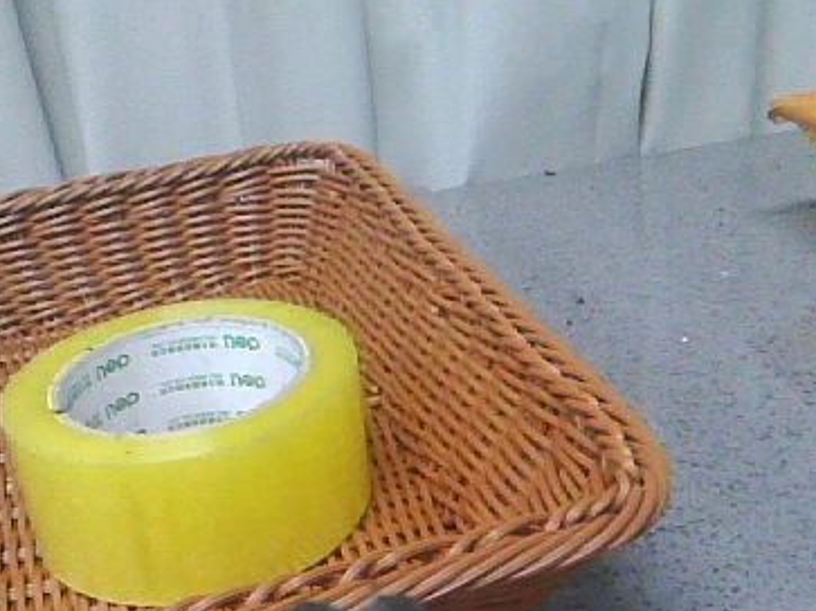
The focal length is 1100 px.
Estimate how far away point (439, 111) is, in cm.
64.9
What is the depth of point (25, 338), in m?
0.50
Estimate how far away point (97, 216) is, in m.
0.51
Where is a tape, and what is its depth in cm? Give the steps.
Position in the image: (189, 434)
Edge pixels: (21, 489), (362, 407)
Apparent size = √((362 - 21)² + (489 - 407)²) = 351 px
True size ≈ 10.3 cm
Distance from the camera = focal length · true size / apparent size = 1100 · 10.3 / 351 = 32.3 cm
